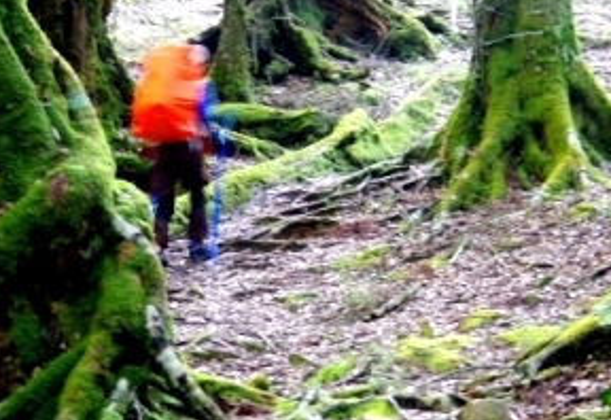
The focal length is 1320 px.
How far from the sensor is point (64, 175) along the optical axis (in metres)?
7.19

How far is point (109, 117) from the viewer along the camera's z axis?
1507 cm

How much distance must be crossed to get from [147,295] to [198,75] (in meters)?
6.01

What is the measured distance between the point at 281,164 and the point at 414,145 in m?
1.81

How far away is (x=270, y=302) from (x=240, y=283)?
79 centimetres

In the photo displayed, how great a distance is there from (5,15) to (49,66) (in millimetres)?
379

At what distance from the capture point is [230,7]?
20.7 meters

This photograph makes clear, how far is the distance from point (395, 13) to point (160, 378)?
1816 cm

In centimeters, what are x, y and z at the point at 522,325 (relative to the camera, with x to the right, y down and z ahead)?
(162, 86, 979)

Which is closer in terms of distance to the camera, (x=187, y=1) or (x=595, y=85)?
(x=595, y=85)

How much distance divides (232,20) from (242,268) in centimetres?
817

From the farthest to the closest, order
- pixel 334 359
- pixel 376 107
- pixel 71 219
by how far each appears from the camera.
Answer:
1. pixel 376 107
2. pixel 334 359
3. pixel 71 219

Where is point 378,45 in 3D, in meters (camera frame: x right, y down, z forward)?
(1.32, -2.94, 23.93)

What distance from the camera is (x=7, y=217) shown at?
705cm

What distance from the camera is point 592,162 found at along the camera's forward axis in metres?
13.4

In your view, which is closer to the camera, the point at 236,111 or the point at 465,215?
the point at 465,215

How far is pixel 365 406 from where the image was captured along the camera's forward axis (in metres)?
7.98

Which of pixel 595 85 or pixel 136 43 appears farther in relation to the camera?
pixel 136 43

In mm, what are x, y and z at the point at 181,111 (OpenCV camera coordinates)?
(-1187, -940, 12707)

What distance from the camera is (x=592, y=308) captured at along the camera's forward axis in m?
8.85

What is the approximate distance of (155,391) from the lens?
718 cm

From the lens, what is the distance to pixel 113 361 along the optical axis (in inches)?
273

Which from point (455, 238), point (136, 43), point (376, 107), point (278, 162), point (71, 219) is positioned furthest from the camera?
point (136, 43)
